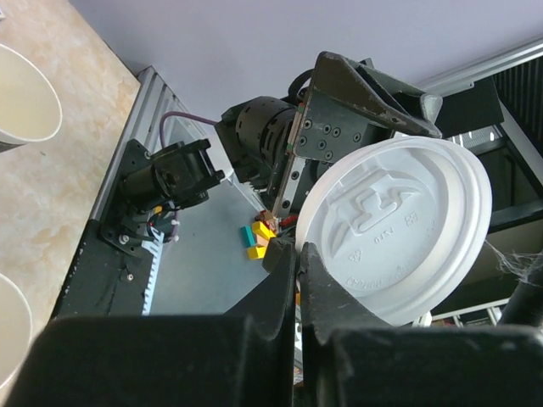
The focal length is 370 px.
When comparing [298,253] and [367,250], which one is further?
[367,250]

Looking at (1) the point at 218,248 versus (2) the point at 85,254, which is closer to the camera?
(2) the point at 85,254

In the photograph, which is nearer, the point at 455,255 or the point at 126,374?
the point at 126,374

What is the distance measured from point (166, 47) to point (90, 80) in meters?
0.197

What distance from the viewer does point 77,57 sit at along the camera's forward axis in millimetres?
580

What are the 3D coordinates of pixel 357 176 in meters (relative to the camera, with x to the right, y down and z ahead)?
(0.037, -0.011, 0.155)

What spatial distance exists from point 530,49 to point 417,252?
81.0 centimetres

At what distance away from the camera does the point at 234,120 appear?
1.169ft

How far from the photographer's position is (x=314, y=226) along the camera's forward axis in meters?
0.155

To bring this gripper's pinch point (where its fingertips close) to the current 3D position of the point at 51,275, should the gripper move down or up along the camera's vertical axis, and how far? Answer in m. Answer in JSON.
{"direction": "down", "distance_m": 0.062}

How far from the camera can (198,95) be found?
2.658 ft

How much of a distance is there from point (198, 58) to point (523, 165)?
13.630ft

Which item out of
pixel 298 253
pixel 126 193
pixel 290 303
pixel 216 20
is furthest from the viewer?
pixel 216 20

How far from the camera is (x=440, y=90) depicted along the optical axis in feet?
2.649

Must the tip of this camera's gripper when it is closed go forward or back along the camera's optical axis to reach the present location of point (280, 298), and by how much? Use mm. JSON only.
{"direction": "back", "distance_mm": 60}

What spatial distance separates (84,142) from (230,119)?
285 mm

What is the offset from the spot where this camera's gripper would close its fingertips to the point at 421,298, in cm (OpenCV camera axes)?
(5.7, 2.4, 1.4)

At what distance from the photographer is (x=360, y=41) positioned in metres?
0.719

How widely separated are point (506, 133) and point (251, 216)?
159.34 inches

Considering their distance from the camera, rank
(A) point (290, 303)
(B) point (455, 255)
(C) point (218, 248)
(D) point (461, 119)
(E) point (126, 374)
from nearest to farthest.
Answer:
(E) point (126, 374)
(A) point (290, 303)
(B) point (455, 255)
(C) point (218, 248)
(D) point (461, 119)

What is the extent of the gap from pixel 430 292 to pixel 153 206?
0.475 m

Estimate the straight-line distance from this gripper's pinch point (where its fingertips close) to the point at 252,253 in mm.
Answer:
746

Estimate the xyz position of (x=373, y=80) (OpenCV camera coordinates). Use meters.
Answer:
(0.058, -0.070, 0.205)

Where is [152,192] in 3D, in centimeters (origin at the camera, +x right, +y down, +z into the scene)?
(-17.0, -1.5, 54.0)

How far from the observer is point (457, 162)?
15.0 centimetres

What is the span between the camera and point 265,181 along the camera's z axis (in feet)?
1.200

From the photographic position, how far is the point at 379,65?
76.5 cm
